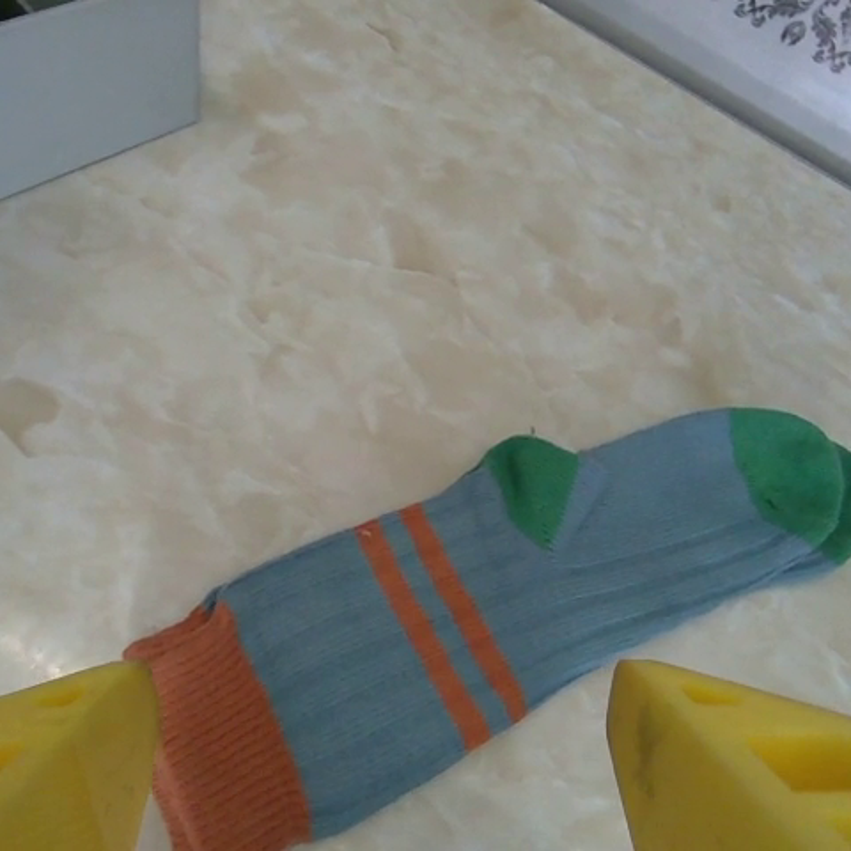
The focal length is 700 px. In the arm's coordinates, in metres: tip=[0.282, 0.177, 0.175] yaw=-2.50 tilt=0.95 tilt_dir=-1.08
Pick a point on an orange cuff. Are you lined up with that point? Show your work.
Orange cuff: at (220, 727)
Spot straight below the gripper: (285, 758)
Error right in the image ≈ -0.021 m
Error up in the image ≈ 0.008 m
Image right, in the arm's axes = (cos(yaw), sin(yaw)) = (cos(-2.50), sin(-2.50)) = (-0.801, -0.598)
Image up, in the arm's axes = (-sin(yaw), cos(yaw)) = (0.598, -0.801)
Move = error right × image right + error up × image up = -0.021 × (-0.801, -0.598) + 0.008 × (0.598, -0.801) = (0.022, 0.006) m
Target = tip + move = (0.282, 0.177) + (0.022, 0.006) = (0.304, 0.183) m
Distance to move = √(0.022² + 0.006²) = 0.023 m
Lined up (within 0.02 m)? 0.023 ≥ 0.02, so no
